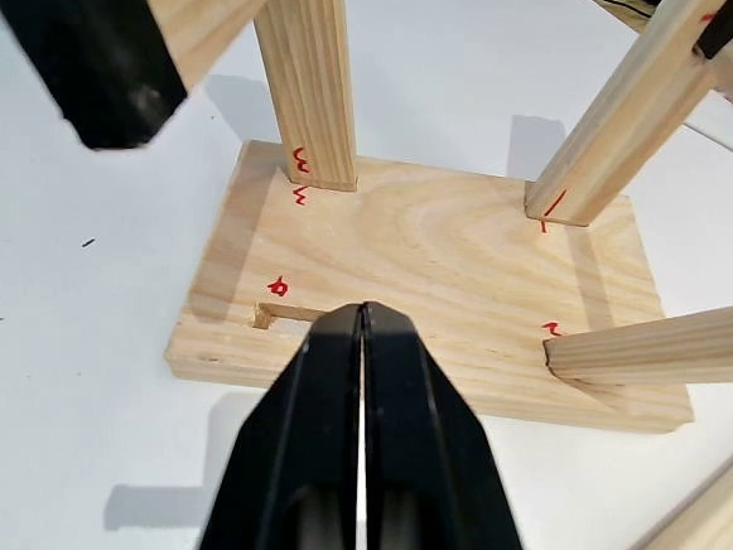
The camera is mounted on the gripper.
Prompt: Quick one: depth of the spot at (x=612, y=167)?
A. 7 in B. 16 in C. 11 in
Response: A. 7 in

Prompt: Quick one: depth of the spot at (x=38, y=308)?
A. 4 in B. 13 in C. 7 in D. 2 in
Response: C. 7 in

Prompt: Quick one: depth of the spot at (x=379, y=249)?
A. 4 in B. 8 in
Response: B. 8 in

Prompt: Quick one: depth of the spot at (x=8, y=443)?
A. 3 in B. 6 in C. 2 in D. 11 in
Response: B. 6 in

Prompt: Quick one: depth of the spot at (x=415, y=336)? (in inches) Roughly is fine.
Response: 3 in

